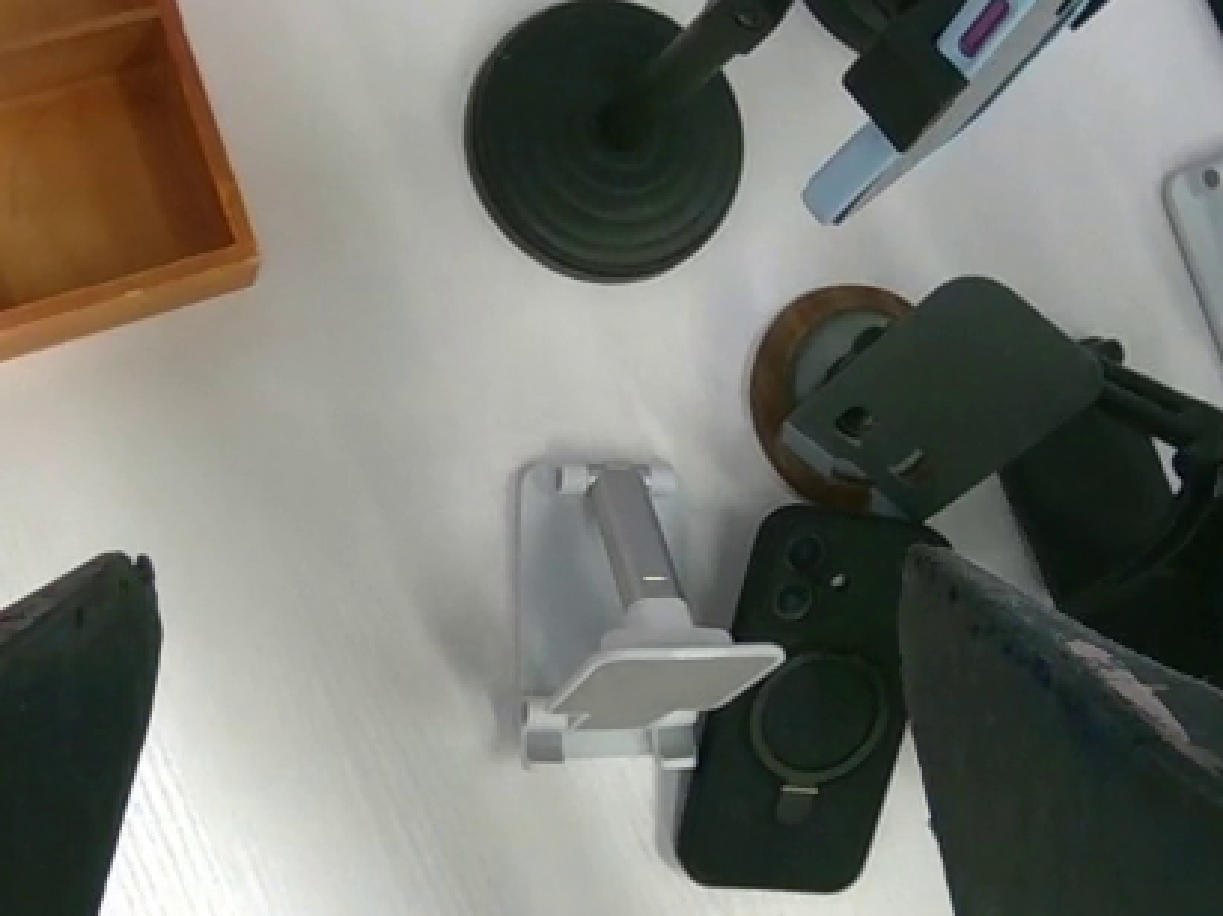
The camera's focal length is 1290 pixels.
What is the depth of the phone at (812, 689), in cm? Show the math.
Real size: about 14.7 cm
Opposite edges: (763, 887), (856, 515)
Apparent size = sqrt((856 - 763)^2 + (887 - 515)^2) = 383 px
Distance from the camera = focal length * real size / apparent size = 1290 * 14.7 / 383 = 49.5 cm
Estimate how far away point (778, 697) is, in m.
0.467
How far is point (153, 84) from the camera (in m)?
0.460
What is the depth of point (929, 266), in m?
0.545
